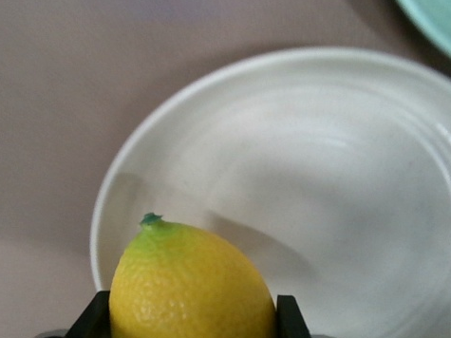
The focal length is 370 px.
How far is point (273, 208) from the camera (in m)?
0.172
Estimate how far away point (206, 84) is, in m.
0.144
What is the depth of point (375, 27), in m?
0.148
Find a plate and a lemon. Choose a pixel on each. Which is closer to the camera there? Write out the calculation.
Plate: at (361, 177), depth ≈ 16.4 cm
Lemon: at (192, 309), depth ≈ 11.7 cm
Comparison: 11.7 < 16.4
Answer: lemon
